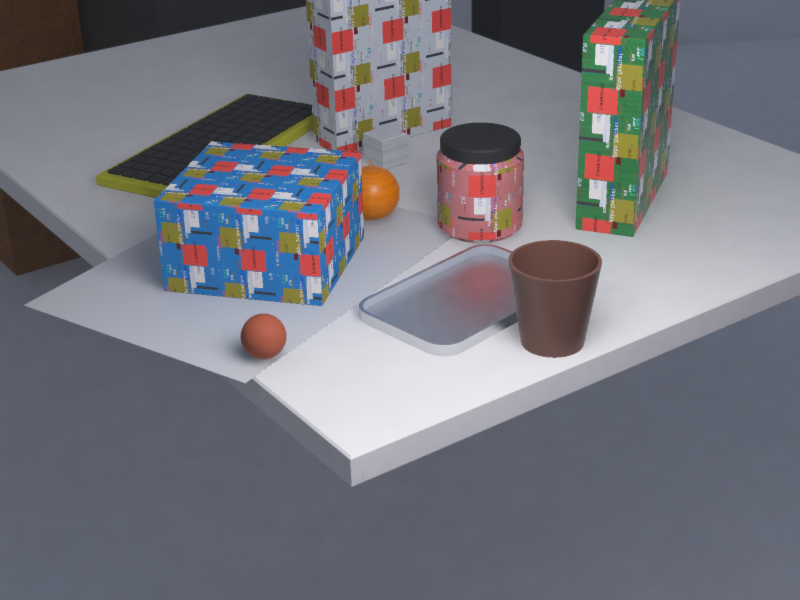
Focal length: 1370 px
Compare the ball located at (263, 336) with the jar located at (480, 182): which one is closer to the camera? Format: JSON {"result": "ball"}
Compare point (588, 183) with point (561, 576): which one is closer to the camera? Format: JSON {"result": "point (588, 183)"}
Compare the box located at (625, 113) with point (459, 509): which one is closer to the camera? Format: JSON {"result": "box located at (625, 113)"}
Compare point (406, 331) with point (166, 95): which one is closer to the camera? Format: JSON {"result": "point (406, 331)"}
